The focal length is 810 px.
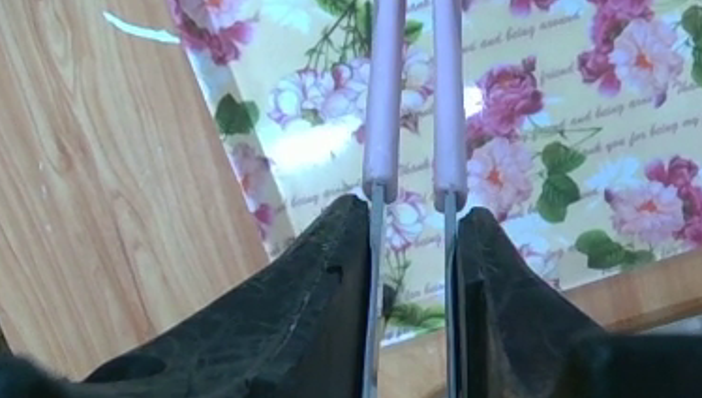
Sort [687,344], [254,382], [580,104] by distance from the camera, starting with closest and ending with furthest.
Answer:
[687,344] → [254,382] → [580,104]

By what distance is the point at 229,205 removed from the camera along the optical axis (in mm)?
371

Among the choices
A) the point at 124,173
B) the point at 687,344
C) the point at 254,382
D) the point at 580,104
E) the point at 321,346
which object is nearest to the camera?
the point at 687,344

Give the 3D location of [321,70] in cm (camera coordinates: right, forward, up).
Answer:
(-1.2, 34.4, 5.5)

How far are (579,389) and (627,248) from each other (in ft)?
1.093

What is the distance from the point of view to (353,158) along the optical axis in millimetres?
355

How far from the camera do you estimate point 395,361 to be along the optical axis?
0.385 m

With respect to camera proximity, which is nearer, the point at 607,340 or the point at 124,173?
the point at 607,340

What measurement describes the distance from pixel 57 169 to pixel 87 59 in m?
0.052

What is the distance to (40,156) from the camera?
1.219 feet

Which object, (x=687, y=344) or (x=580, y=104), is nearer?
(x=687, y=344)

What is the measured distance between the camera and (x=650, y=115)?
0.336 metres

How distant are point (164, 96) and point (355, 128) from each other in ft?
0.277

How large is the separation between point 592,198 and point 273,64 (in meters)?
0.151

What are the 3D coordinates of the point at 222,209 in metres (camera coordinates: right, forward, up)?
(-0.056, 0.371, -0.004)

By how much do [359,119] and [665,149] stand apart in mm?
134

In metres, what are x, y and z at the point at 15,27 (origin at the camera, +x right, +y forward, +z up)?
(-0.142, 0.356, 0.074)

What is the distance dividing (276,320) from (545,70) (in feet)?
0.872

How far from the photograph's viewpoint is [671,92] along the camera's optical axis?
1.088 ft

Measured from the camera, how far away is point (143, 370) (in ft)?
0.252

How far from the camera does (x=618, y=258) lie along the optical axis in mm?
349

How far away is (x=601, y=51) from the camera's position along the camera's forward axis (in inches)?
12.97
